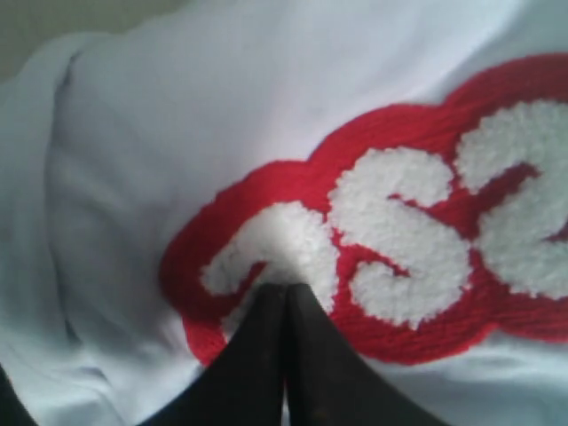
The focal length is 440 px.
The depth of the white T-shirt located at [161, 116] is 0.114 m.
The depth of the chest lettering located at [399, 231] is 0.115 m.
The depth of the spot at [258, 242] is 0.117 m.
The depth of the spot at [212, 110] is 0.113 m.
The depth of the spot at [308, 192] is 0.117 m.
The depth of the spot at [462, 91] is 0.113 m.
